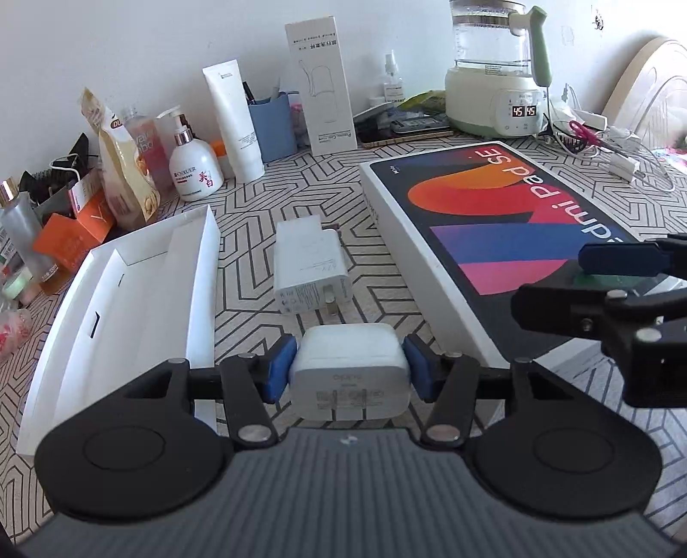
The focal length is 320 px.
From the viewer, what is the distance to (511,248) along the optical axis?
185 mm

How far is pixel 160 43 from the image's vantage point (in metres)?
0.373

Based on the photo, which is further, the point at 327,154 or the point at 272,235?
the point at 327,154

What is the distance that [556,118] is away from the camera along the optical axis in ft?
1.321

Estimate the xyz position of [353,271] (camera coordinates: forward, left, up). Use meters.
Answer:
(0.256, -0.005, -0.004)

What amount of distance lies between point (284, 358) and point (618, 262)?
0.180 meters

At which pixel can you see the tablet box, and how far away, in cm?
(507,232), 19.8 cm

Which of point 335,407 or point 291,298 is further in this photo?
point 291,298

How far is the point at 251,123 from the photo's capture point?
1.368 ft

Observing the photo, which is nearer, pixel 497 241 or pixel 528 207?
pixel 497 241

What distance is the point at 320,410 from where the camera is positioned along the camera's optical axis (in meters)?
0.128

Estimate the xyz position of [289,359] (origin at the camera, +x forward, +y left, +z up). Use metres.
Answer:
(0.131, 0.025, -0.040)

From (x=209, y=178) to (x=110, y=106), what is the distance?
0.888 ft

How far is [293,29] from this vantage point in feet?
1.149

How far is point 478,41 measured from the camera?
1.200 ft

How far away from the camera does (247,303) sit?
24.6 centimetres

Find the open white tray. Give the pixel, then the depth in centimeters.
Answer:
(107, 309), 25.7 centimeters

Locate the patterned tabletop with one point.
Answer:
[266, 180]

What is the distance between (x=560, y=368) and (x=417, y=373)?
73 mm

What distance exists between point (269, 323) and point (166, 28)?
20.67 inches
